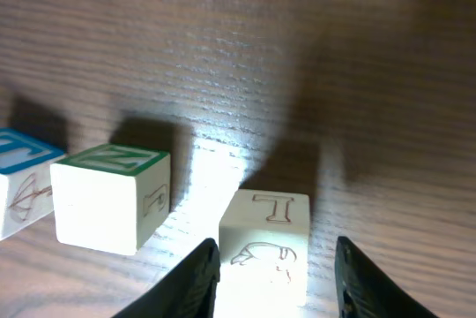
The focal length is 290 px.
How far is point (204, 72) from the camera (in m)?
0.11
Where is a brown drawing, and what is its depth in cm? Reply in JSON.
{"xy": [264, 252], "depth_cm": 9.2}
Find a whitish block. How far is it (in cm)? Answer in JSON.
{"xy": [111, 179], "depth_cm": 9.3}
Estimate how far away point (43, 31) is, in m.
0.11
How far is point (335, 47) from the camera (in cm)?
10.2
